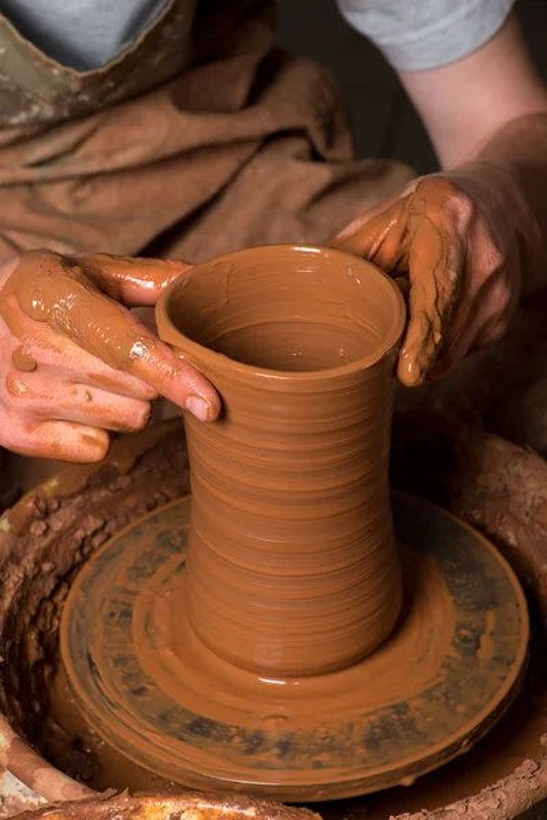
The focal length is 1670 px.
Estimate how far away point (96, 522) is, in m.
0.994
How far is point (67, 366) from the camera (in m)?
0.834
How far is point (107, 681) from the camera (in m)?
0.855
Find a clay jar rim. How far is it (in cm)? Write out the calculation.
Location: (285, 376)
Edge pixels: (156, 316), (405, 316)
Span in the image = 405 - 156 = 249 px
True span ≈ 11.5 cm
Depth = focal length × true span / span in the image = 1670 × 11.5 / 249 = 77.1 cm
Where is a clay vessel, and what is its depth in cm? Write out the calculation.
Location: (291, 455)
Edge pixels: (287, 246), (296, 673)
Span in the image = √((296 - 287)² + (673 - 246)²) = 427 px
True span ≈ 20.9 cm
Depth = focal length × true span / span in the image = 1670 × 20.9 / 427 = 81.7 cm
